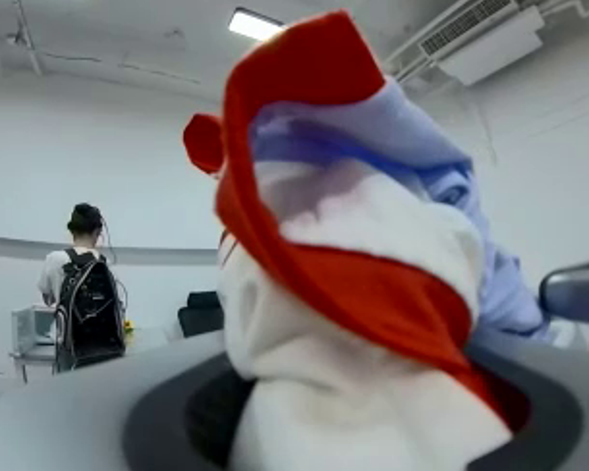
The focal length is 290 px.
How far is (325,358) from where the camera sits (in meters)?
0.073

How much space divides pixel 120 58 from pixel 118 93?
0.411 metres

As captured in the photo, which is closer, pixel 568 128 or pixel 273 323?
pixel 273 323

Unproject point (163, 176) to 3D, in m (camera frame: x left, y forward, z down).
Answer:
(1.249, 2.654, -0.516)

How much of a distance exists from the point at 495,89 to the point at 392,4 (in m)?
1.285

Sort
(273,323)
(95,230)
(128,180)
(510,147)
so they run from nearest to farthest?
1. (273,323)
2. (95,230)
3. (510,147)
4. (128,180)

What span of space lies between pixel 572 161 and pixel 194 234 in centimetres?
336.5

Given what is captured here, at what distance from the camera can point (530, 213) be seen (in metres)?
1.982

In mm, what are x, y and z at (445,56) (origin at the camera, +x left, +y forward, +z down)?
(-1237, 1907, -1472)

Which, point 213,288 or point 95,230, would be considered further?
point 213,288

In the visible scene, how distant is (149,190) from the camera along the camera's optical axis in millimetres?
2586

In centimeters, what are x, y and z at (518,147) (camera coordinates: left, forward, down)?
(-196.0, 200.5, -71.0)

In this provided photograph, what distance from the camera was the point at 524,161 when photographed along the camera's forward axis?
1.975 meters

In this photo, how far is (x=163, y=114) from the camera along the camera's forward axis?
2665 millimetres

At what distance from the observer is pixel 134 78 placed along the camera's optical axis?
2.417 m

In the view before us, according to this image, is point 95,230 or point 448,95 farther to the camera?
point 448,95

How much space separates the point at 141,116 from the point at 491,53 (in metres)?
3.237

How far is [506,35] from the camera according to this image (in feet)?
4.883

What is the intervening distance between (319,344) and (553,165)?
272.9 centimetres

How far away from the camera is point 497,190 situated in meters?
2.228

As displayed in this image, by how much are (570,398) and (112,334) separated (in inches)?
68.60

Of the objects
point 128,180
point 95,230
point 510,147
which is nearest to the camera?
point 95,230

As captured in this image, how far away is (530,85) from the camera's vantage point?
1.808m
